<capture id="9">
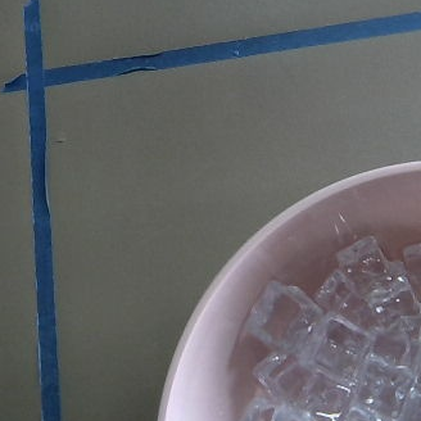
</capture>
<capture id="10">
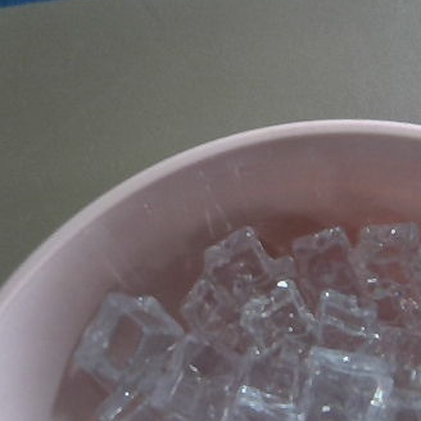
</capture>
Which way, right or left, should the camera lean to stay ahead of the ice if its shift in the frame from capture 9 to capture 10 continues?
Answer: left
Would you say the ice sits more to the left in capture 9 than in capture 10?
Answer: no
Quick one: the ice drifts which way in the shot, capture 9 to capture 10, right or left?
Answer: left
